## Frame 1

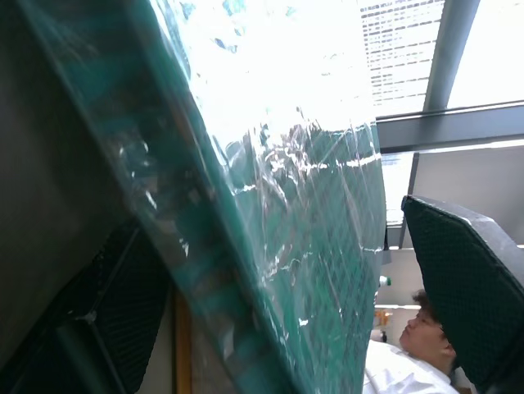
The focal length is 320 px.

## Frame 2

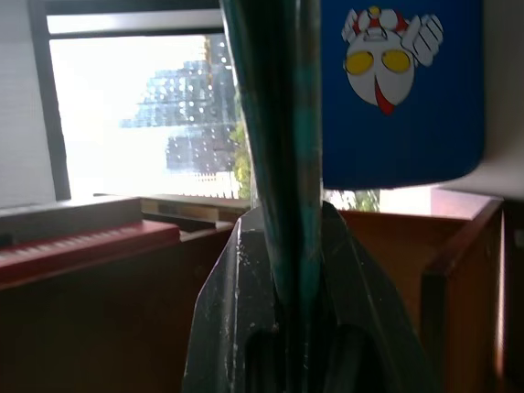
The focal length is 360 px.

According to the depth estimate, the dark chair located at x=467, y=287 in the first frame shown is 7 centimetres from the camera.
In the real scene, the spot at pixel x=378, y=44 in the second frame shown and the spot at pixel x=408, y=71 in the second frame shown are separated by 3 centimetres, point to point.
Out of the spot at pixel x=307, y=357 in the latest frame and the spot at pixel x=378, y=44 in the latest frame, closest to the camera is the spot at pixel x=307, y=357 in the latest frame.
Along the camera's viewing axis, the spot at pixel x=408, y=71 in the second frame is 32 centimetres out.
